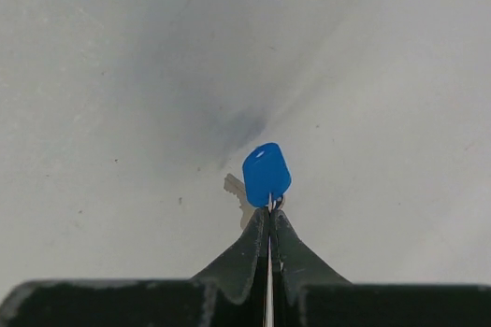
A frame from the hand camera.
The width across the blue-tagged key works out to 0.8 inches.
